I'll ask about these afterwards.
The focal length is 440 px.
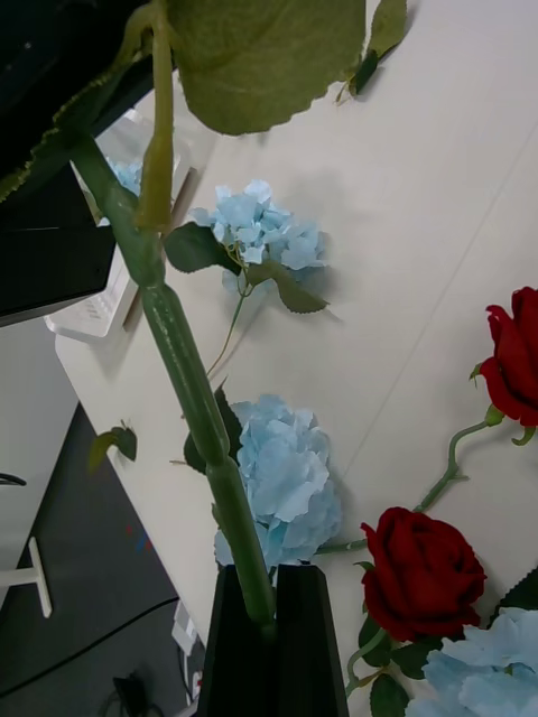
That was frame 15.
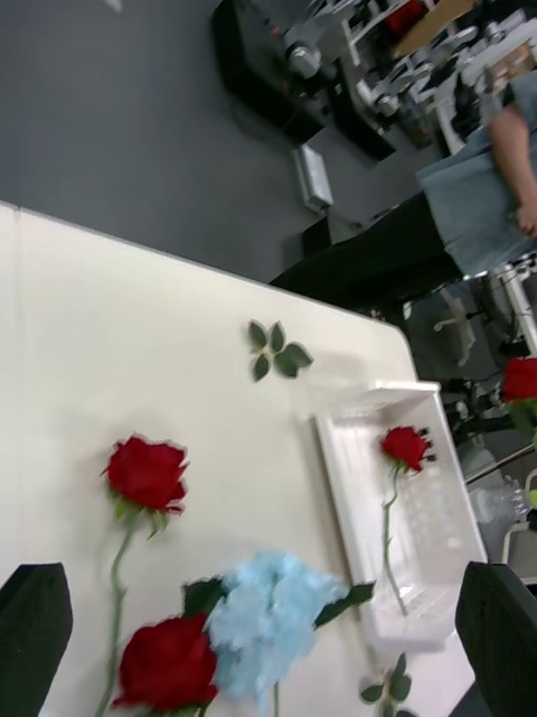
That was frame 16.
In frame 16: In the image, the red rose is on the left.
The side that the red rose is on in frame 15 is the right.
